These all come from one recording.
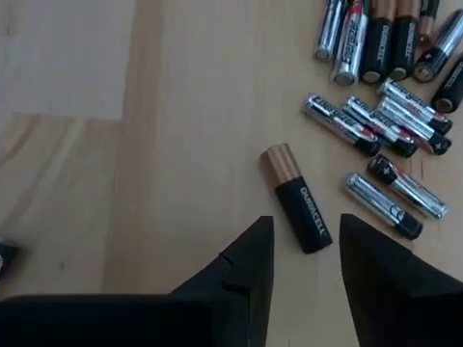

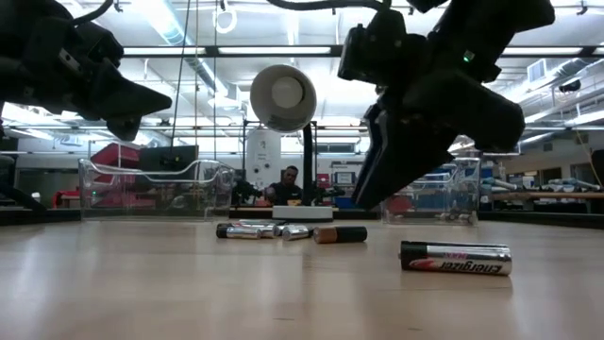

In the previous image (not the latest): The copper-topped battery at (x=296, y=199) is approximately 1.4 centimeters in width.
